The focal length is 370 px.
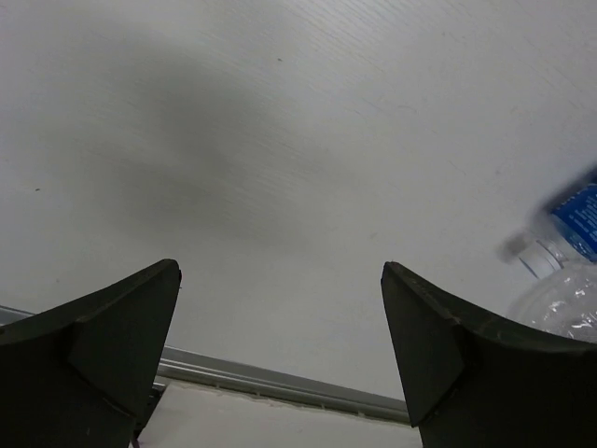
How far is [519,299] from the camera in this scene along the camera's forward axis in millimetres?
413

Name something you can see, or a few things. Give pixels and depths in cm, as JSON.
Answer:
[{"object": "blue-label bottle", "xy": [574, 219], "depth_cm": 31.4}]

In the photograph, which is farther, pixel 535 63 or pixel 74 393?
pixel 535 63

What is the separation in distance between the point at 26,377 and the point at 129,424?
5.1 centimetres

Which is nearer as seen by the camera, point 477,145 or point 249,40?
point 249,40

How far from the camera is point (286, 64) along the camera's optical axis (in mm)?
251

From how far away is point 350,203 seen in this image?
12.47 inches

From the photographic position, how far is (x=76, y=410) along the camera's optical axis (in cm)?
8.3

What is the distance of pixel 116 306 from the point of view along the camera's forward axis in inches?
3.92

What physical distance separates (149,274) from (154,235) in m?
0.20

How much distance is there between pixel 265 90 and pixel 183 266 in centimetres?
16.9

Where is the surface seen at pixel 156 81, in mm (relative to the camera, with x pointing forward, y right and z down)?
(246, -91, -99)

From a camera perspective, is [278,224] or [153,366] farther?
[278,224]

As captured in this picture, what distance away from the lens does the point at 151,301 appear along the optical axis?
12.4 centimetres

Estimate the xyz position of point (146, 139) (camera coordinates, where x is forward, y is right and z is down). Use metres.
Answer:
(0.265, -0.105, -0.064)

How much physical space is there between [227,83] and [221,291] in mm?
189

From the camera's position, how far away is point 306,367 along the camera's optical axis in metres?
0.43

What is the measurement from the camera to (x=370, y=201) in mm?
318
